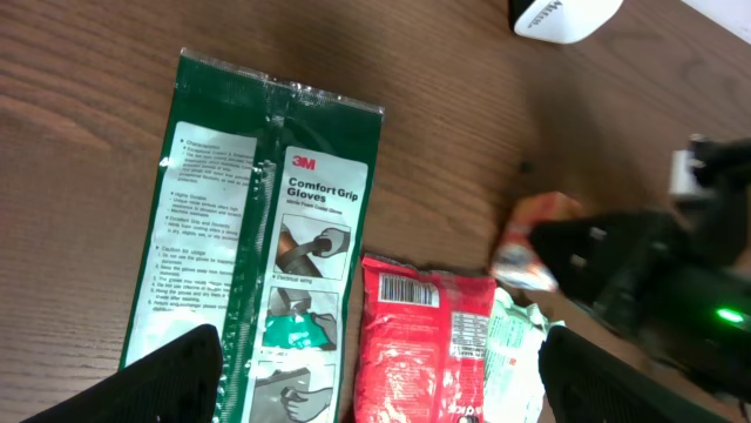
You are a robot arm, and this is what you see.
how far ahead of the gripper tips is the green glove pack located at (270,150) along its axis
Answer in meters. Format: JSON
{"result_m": 0.176}
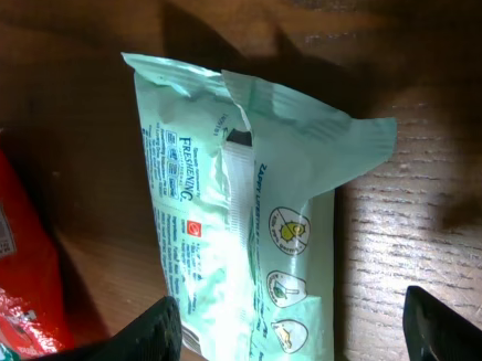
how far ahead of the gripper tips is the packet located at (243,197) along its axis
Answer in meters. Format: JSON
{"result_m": 0.016}
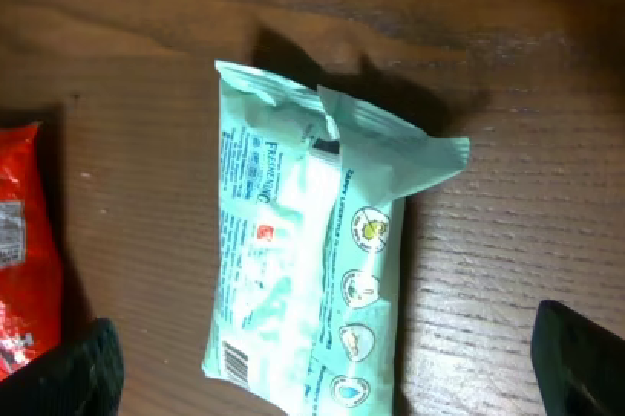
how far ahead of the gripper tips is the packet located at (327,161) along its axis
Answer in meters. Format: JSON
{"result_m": 0.061}
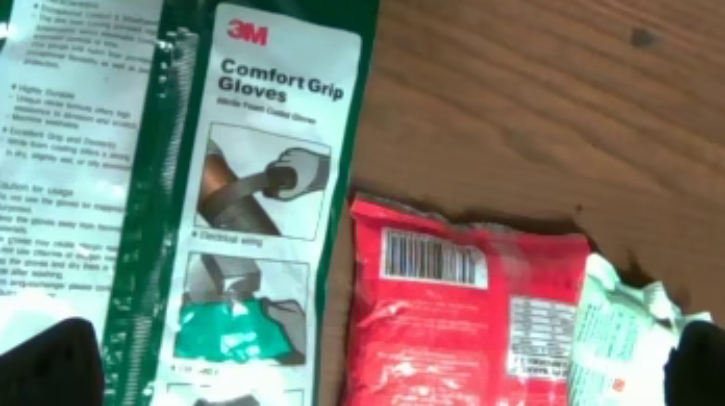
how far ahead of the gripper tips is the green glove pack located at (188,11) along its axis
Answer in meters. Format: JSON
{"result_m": 0.176}
